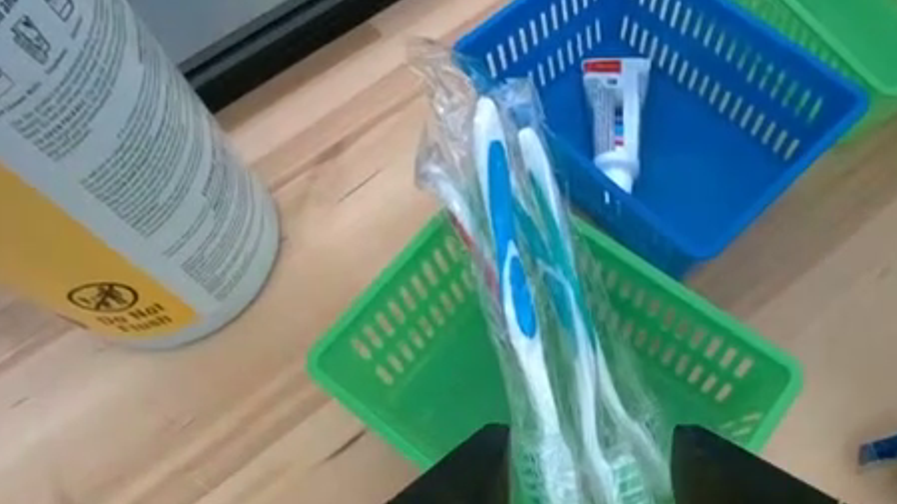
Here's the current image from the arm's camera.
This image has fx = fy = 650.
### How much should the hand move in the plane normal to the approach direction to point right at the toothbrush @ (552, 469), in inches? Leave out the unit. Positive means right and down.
[-0.2, 2.6]

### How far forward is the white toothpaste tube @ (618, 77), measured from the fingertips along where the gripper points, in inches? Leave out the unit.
10.7

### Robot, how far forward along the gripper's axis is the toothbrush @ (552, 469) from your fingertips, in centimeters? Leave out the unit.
11.0

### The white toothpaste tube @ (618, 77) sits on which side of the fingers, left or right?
right

